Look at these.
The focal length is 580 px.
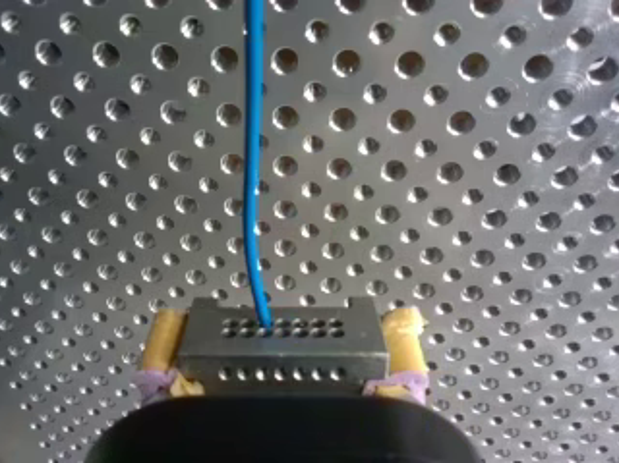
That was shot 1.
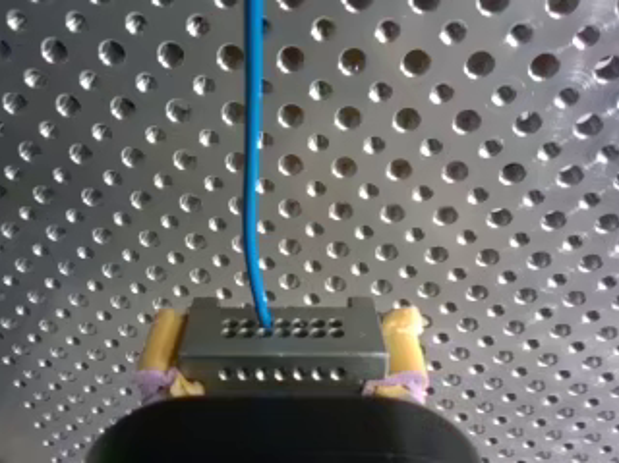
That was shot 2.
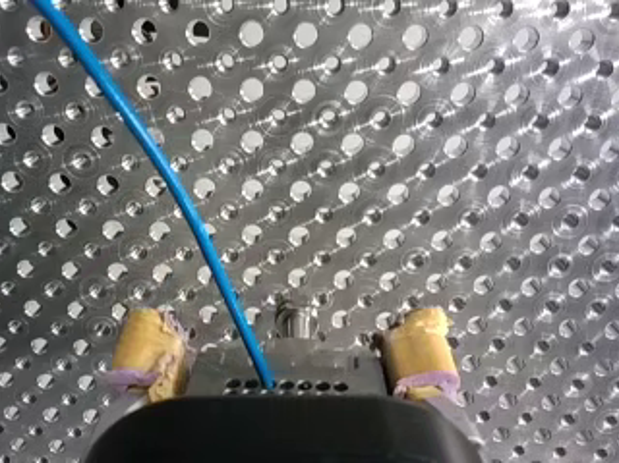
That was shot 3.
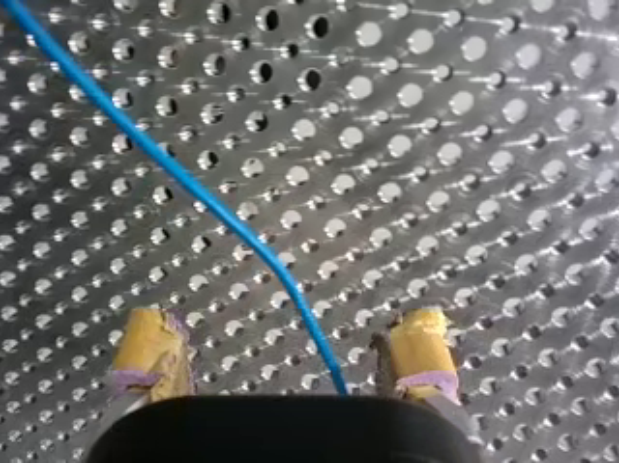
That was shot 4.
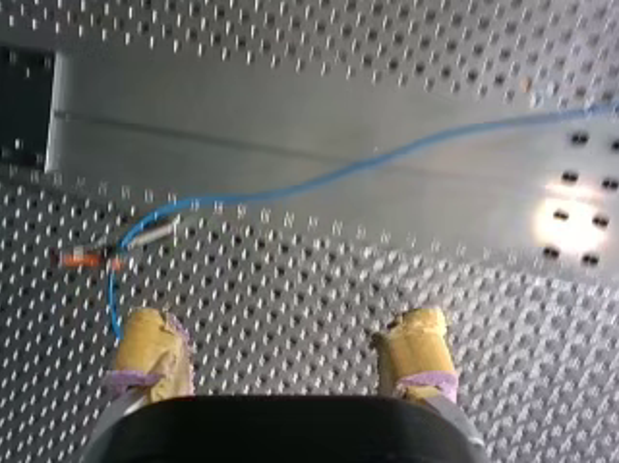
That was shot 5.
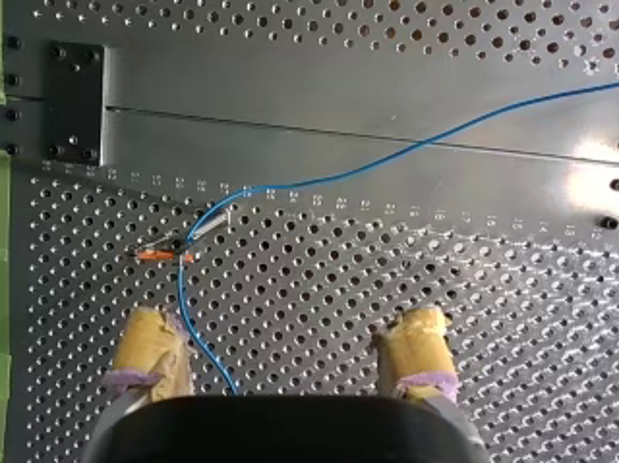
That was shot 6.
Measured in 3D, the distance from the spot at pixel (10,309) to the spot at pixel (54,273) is 5.9 cm.
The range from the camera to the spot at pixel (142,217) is 50.3 cm.
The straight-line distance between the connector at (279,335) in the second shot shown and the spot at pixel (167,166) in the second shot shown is 12.4 cm.
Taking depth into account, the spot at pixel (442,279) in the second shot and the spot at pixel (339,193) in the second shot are 6.1 cm apart.
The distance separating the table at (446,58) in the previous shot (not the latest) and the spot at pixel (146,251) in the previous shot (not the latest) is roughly 28.6 cm.
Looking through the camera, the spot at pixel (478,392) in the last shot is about 50.2 cm away.
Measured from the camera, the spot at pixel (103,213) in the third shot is 24.3 cm away.
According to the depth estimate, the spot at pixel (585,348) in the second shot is 27.1 cm from the camera.
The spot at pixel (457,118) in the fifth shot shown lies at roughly 45.9 cm from the camera.
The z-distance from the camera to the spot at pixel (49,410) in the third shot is 28.1 cm.
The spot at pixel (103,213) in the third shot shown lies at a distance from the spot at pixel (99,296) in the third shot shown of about 4.0 cm.
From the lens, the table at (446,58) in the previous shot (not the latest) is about 45.3 cm away.
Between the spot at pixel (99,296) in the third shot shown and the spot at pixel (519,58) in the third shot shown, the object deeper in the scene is the spot at pixel (99,296) in the third shot shown.
